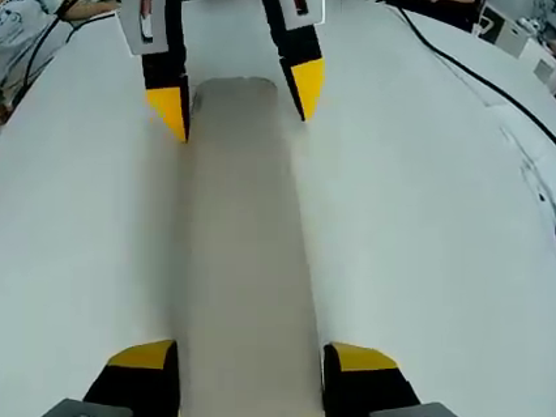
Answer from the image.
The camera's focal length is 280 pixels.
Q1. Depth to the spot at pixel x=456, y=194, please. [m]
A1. About 0.178 meters.

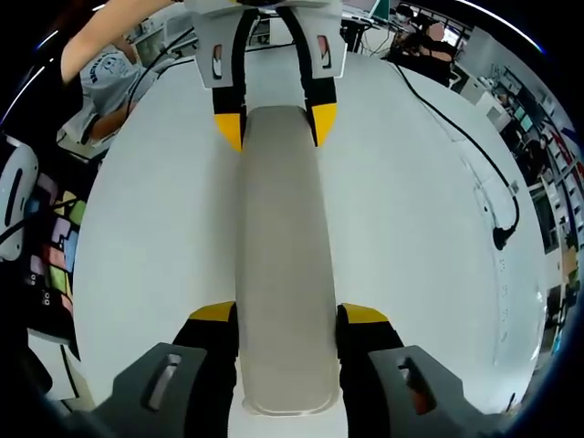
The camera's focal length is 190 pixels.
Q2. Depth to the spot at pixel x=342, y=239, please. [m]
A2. About 0.153 meters.

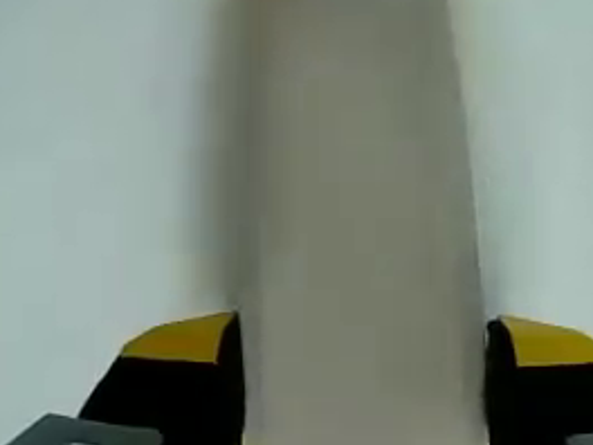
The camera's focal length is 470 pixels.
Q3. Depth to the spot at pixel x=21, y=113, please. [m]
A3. About 0.160 meters.

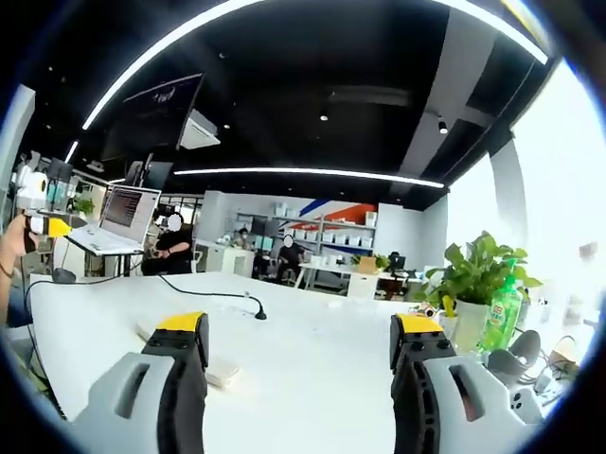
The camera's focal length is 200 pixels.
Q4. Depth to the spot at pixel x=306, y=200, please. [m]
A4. About 5.650 meters.

